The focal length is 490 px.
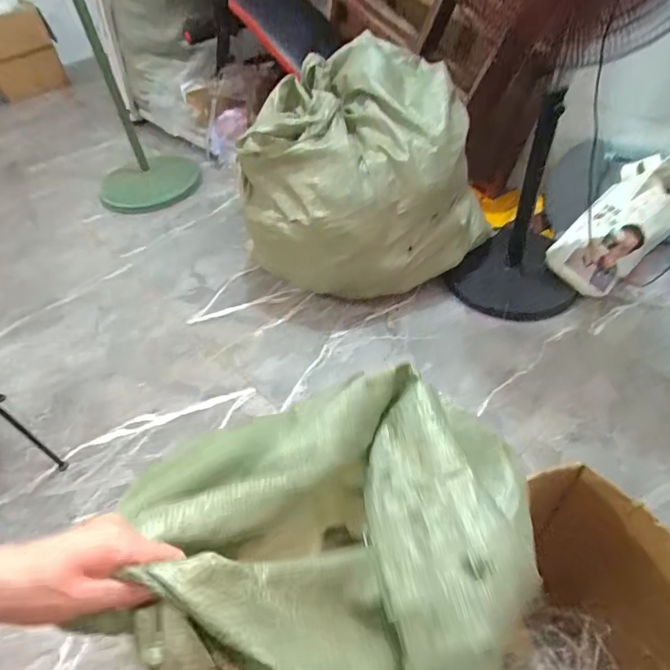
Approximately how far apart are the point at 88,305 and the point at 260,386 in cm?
72.9

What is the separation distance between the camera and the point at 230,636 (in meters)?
0.311

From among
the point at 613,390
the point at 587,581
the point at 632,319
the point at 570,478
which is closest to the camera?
the point at 570,478

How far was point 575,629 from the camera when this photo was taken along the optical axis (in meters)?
0.798

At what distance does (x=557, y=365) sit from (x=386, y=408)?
2.800 feet

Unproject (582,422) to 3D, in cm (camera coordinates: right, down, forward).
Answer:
(60.3, 21.4, 120.2)

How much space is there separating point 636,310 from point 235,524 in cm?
142.7

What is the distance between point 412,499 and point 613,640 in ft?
1.700

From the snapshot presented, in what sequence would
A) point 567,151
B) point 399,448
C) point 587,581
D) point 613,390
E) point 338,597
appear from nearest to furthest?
point 338,597
point 399,448
point 587,581
point 613,390
point 567,151

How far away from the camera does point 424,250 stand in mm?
1438

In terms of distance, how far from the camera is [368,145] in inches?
53.84

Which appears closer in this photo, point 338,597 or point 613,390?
point 338,597

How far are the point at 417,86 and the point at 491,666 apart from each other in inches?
57.12

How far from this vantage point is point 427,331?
1460 mm

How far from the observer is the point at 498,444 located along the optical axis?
68.4cm

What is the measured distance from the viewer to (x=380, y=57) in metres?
1.465

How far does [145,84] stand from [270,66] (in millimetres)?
721

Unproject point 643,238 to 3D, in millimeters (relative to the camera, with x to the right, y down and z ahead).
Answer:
(861, -270, 1378)

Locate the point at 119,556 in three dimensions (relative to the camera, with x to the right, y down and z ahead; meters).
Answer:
(-0.136, 0.140, 0.311)

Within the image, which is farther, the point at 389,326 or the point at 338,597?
the point at 389,326

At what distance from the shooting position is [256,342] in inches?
59.62

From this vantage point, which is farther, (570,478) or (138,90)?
(138,90)

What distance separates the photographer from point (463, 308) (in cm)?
152.1
